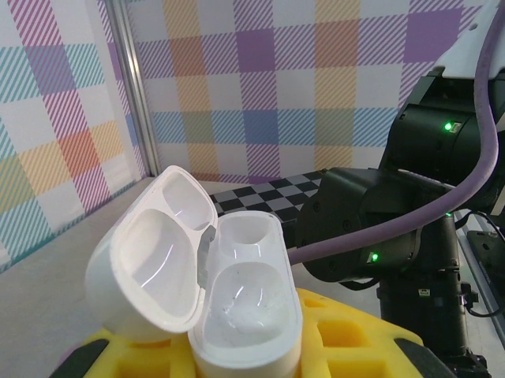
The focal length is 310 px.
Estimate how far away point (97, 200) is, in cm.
74.1
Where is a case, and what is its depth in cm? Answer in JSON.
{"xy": [229, 307], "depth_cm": 6.4}
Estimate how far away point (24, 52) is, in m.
0.56
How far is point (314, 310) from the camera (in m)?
0.07
